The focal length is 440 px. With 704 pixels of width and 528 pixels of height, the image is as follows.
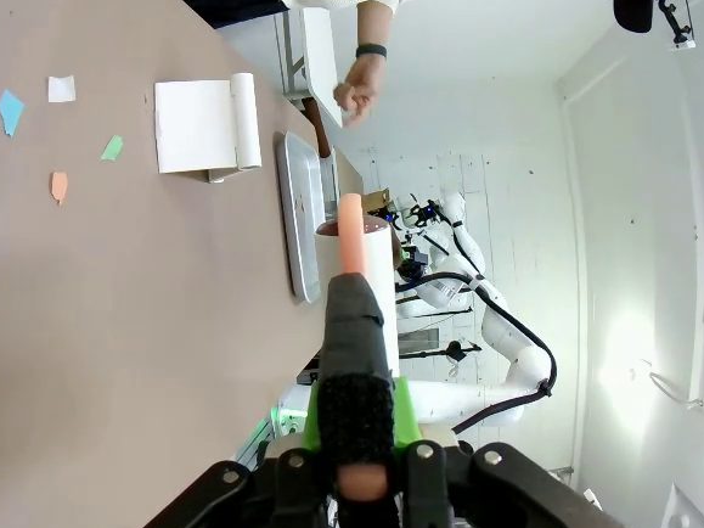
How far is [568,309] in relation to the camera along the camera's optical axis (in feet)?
12.366

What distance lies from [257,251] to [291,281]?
18.1cm

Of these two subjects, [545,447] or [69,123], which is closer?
[69,123]

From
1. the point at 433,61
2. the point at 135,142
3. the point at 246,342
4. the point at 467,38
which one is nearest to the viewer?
the point at 135,142

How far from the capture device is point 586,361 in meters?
3.606

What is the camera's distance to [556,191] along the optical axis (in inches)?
148.12

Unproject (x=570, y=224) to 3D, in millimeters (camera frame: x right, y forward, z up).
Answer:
(2027, 3733, 391)

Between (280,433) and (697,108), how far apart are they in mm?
2386

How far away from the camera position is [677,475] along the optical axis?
1.906 m

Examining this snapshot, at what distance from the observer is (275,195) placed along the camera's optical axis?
825mm

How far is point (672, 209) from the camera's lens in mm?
2048

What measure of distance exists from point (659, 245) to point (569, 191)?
1.583 m

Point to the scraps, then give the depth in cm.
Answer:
(61,90), 27.5 cm

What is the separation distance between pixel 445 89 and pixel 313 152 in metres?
3.349

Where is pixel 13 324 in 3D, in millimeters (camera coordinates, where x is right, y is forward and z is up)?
(-220, 225, -35)

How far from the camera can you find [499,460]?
3.76 inches

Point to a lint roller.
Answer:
(364, 253)

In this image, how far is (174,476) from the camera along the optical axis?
15.22 inches
